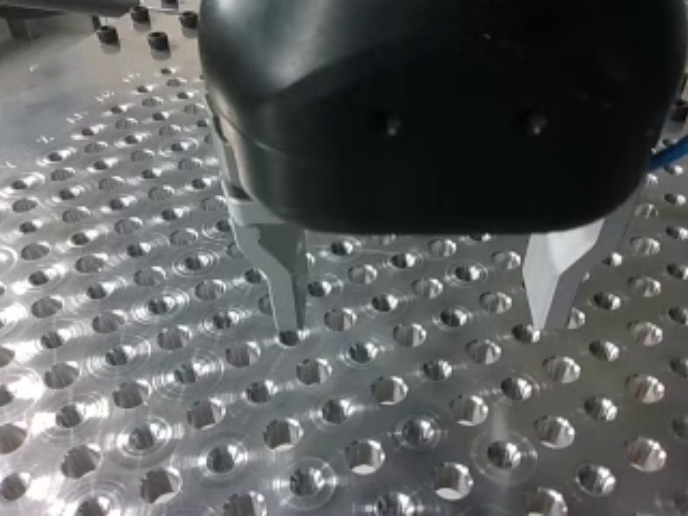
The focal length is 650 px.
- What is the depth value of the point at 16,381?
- Approximately 167 millimeters.
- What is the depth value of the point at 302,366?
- Approximately 168 millimeters.
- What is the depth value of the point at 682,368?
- Approximately 164 millimeters.
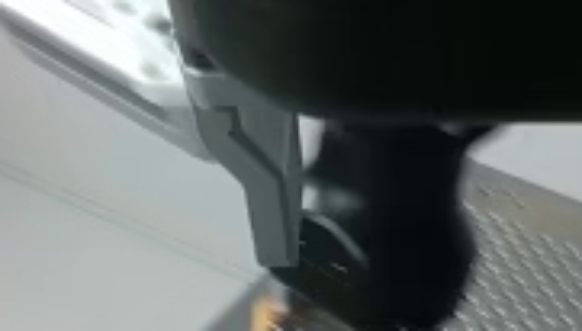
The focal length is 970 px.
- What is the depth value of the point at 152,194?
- Approximately 1700 millimeters.
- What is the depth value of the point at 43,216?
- Approximately 1779 millimeters.
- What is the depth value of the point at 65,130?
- Approximately 1736 millimeters.
